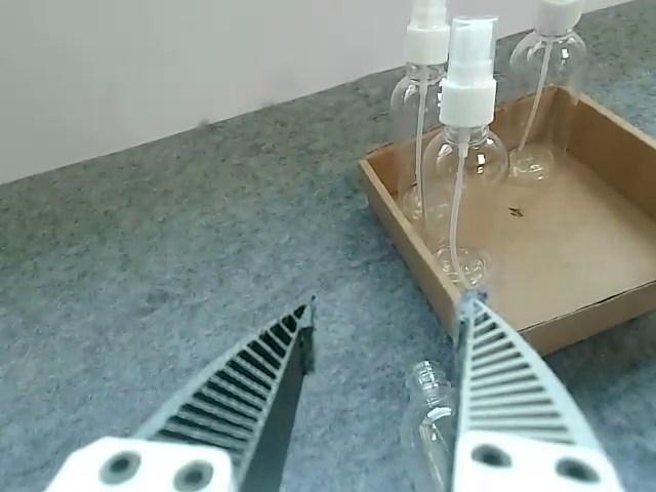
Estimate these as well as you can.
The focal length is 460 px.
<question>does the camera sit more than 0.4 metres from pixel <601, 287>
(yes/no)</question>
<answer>No</answer>
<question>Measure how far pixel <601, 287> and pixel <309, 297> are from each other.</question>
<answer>0.165 metres</answer>
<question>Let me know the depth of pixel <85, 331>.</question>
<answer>0.301 metres</answer>
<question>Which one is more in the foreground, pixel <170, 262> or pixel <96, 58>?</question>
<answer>Pixel <170, 262></answer>
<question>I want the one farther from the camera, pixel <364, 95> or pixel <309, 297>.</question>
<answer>Pixel <364, 95></answer>
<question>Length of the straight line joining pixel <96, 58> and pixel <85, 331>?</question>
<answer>0.229 metres</answer>
